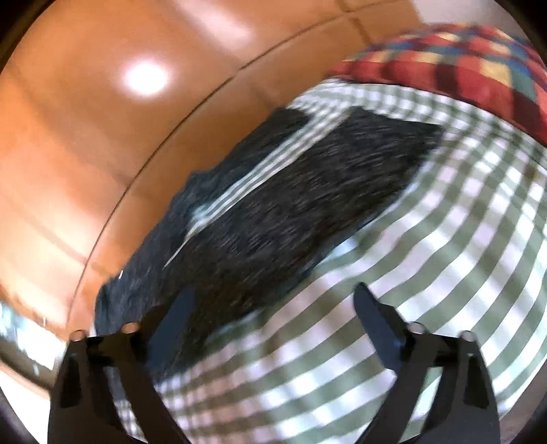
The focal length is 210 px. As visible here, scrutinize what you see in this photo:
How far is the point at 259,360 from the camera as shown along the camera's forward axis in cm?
14.7

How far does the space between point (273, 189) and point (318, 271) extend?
133mm

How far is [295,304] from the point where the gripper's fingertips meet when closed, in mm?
42

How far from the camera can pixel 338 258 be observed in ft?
0.54

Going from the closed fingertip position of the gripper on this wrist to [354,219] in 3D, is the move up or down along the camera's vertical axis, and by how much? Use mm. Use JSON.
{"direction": "up", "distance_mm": 45}

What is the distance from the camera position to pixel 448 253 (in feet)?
0.35

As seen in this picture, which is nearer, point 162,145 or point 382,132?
point 382,132

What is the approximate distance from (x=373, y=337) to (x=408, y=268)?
0.238ft

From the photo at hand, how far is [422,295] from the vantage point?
107mm

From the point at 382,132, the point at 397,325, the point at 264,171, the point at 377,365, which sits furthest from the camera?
the point at 264,171

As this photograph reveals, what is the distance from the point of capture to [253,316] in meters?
0.18

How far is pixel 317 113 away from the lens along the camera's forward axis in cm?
33.6

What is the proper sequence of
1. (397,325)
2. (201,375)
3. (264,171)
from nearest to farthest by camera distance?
(397,325)
(201,375)
(264,171)

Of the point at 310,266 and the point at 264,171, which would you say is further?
the point at 264,171

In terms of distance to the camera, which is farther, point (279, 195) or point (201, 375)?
point (279, 195)

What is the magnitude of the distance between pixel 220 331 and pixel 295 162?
8.89 inches

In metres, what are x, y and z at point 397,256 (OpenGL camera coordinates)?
(0.089, -0.020, -0.134)

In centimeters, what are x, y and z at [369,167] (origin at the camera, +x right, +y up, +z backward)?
(9.7, 6.3, -19.2)

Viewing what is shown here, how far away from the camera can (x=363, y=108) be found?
26.3 cm

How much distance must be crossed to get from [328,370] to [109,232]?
2.301 ft

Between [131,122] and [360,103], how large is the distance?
0.49 meters

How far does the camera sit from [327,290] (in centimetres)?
15.2

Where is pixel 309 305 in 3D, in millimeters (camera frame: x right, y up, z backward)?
(27, -58, -153)

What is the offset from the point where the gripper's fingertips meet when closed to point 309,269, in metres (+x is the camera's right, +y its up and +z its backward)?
(0.028, 0.003, -0.042)

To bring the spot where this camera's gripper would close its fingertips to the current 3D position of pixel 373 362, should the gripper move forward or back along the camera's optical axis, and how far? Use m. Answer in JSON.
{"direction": "back", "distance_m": 0.027}

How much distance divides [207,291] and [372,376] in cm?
19.2

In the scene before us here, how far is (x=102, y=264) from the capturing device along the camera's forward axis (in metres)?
0.57
